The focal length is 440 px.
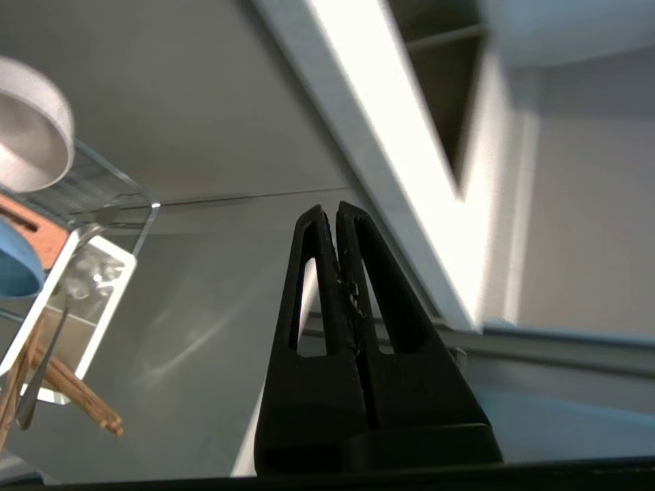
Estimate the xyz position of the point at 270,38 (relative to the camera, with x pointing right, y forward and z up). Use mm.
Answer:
(-47, 360, 168)

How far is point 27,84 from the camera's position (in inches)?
13.09

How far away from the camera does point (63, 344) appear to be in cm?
43.1

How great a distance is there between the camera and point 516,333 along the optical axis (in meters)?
0.600

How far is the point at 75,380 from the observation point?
412mm

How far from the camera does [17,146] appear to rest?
0.381 metres

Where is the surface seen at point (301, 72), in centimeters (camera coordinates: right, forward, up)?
(-2.3, 37.4, 14.5)

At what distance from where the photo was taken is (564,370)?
568 millimetres

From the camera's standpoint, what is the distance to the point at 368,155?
1.426ft

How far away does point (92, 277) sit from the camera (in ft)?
1.513

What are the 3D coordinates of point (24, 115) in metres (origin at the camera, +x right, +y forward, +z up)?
(-0.254, 0.358, 0.109)

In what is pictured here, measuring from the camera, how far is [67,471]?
44.6 cm
